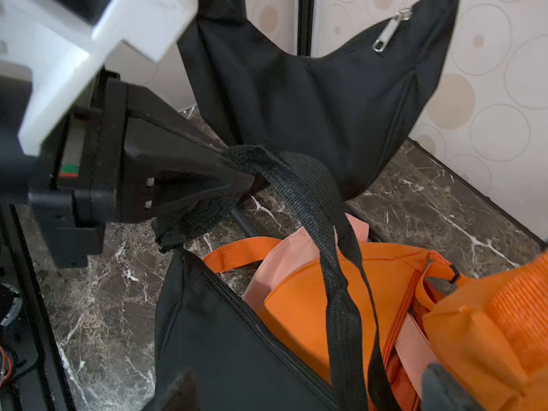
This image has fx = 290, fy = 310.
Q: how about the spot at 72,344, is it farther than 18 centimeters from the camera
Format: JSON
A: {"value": true}
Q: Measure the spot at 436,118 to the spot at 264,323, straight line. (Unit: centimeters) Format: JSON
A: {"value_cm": 54.3}
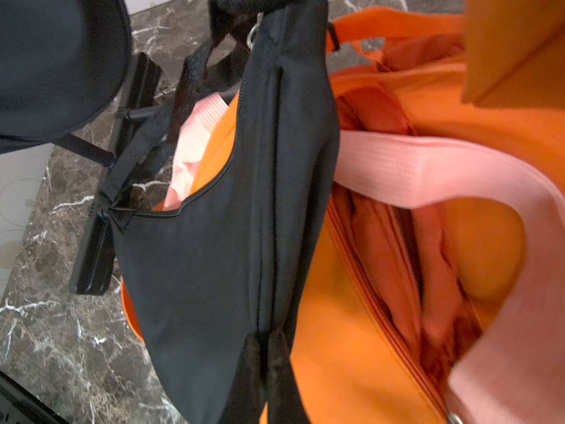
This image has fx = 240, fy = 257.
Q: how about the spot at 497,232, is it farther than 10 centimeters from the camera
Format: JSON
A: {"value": true}
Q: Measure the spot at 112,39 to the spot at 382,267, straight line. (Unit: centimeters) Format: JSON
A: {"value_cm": 25.3}
